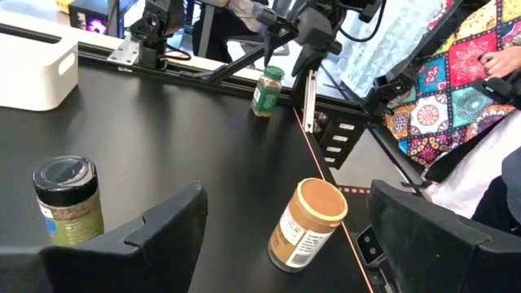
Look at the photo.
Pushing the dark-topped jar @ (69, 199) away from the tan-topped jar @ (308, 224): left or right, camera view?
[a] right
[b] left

b

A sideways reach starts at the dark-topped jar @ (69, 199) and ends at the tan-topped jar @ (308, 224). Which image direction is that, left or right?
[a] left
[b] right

b

